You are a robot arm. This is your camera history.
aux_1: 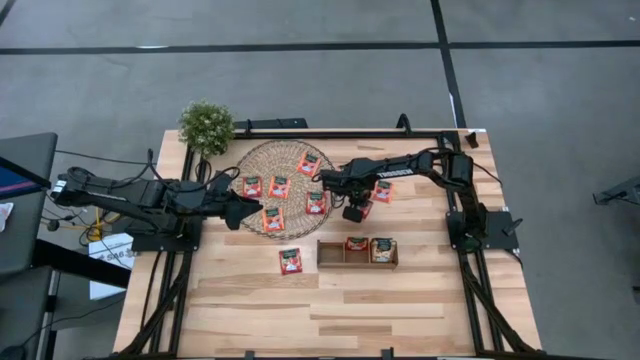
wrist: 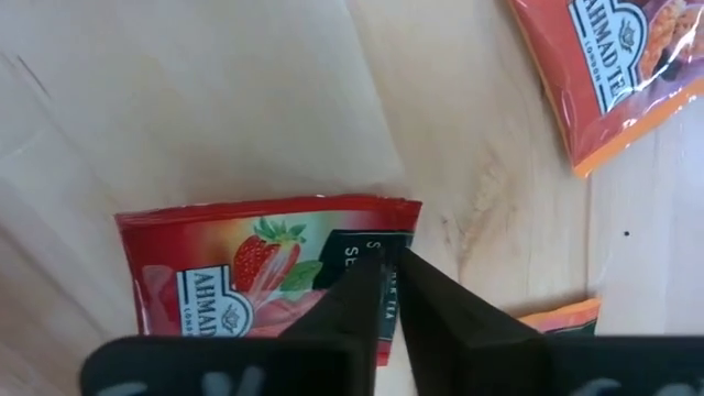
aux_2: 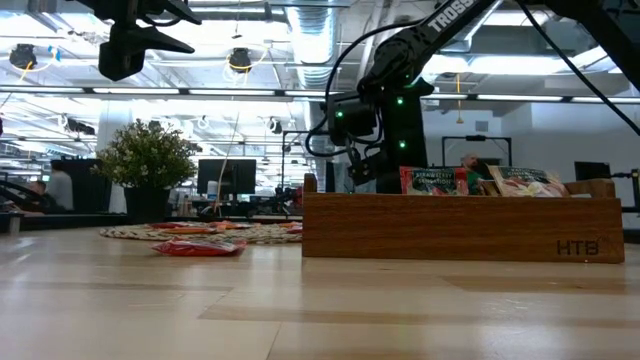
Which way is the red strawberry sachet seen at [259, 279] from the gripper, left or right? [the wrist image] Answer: left
